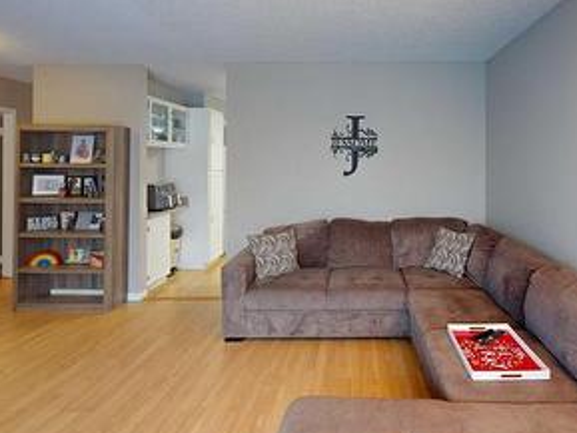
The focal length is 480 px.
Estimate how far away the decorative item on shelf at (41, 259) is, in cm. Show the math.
Edges: (25, 263), (62, 261)
Physical size: about 36.2 cm
Size in the image = sqrt((62 - 25)^2 + (263 - 261)^2) = 37 px
Depth = focal length * physical size / size in the image = 480 * 36.2 / 37 = 469.6 cm
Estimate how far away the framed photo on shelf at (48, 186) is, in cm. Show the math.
Edges: (31, 184), (65, 184)
Physical size: about 33.0 cm
Size in the image = 65 - 31 = 34 px
Depth = focal length * physical size / size in the image = 480 * 33.0 / 34 = 465.9 cm
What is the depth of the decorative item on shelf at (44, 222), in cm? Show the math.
Edges: (25, 224), (59, 221)
Physical size: about 33.6 cm
Size in the image = sqrt((59 - 25)^2 + (224 - 221)^2) = 34 px
Depth = focal length * physical size / size in the image = 480 * 33.6 / 34 = 474.4 cm
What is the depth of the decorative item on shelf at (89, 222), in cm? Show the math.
Edges: (74, 221), (103, 221)
Physical size: about 28.8 cm
Size in the image = 103 - 74 = 29 px
Depth = focal length * physical size / size in the image = 480 * 28.8 / 29 = 476.7 cm
